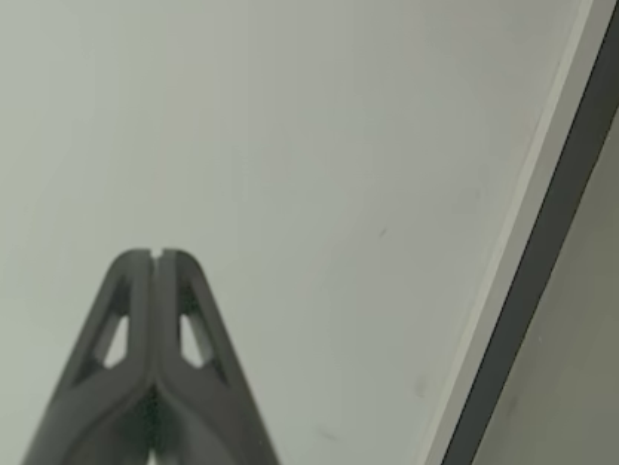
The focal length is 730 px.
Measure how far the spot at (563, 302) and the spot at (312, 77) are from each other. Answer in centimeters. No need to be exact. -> 37 cm.
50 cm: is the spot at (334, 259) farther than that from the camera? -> Yes.
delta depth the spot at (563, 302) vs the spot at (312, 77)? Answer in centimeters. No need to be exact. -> 16 cm.
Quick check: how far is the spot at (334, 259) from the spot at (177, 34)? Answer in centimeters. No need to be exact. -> 29 cm.
